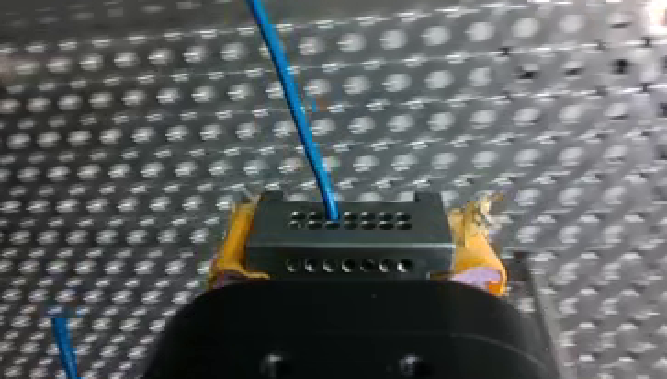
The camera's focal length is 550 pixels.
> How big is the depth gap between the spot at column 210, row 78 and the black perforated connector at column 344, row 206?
Around 158mm.
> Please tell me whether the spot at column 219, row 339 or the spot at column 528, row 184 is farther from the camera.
The spot at column 528, row 184.
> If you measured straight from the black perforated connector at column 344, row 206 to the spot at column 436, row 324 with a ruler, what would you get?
Around 56mm.
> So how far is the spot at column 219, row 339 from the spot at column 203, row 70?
Around 232mm.
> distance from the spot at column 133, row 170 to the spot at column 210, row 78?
Around 74mm.
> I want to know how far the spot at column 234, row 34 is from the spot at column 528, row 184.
Around 165mm.
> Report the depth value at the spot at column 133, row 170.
Around 315mm.
